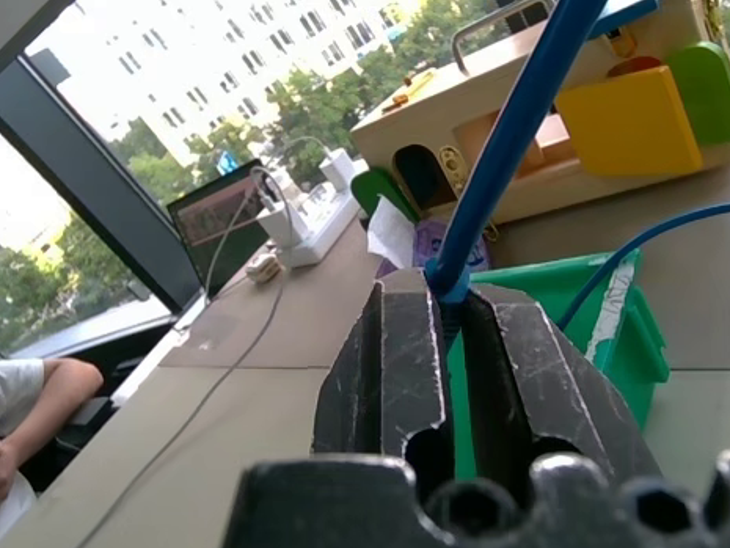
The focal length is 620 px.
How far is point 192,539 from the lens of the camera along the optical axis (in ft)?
1.63

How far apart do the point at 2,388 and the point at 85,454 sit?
368 millimetres

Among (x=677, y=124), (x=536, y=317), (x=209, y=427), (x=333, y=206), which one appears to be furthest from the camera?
(x=333, y=206)

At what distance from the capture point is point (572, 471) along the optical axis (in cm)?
6.0

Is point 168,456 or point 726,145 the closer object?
point 726,145

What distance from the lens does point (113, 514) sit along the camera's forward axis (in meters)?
0.61

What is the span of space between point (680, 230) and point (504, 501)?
421mm

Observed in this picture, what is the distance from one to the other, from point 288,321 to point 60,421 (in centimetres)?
54.0

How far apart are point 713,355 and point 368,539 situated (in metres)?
0.34

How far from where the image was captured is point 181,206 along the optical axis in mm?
1167

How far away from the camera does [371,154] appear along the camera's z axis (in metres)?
0.60

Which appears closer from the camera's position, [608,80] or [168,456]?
[608,80]

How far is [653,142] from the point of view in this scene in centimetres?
42.6

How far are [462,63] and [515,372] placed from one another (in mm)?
511

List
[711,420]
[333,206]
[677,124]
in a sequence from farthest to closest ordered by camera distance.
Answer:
[333,206]
[677,124]
[711,420]

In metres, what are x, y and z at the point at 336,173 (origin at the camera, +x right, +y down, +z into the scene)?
(-0.040, -0.137, 0.852)

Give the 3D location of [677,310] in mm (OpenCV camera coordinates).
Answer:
(191, 22, 367)

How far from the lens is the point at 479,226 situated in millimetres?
97

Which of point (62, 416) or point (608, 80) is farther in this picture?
point (62, 416)

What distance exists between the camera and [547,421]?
2.81 inches

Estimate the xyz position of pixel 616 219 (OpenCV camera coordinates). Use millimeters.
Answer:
(197, -43, 478)

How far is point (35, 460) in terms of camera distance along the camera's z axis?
103.8 centimetres

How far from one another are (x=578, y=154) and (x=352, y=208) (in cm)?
40.1
